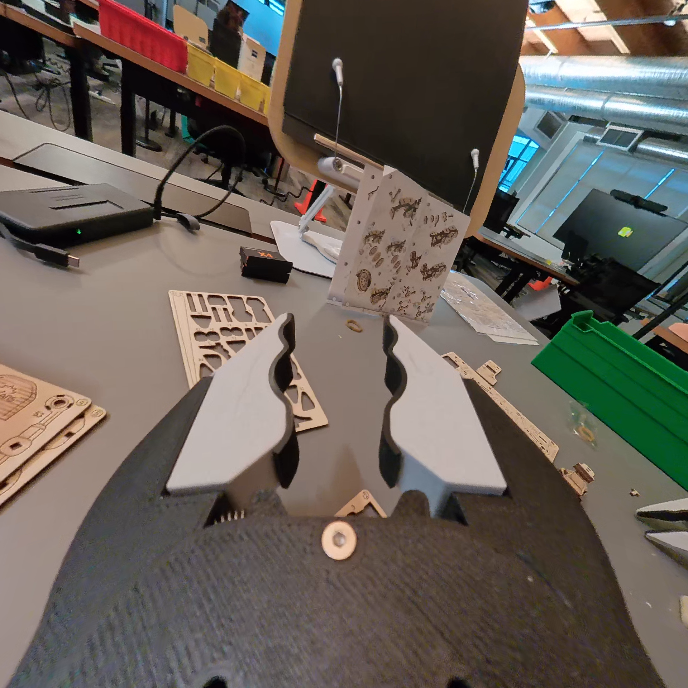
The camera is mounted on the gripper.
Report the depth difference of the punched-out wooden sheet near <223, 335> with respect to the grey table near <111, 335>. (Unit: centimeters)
4.6 cm
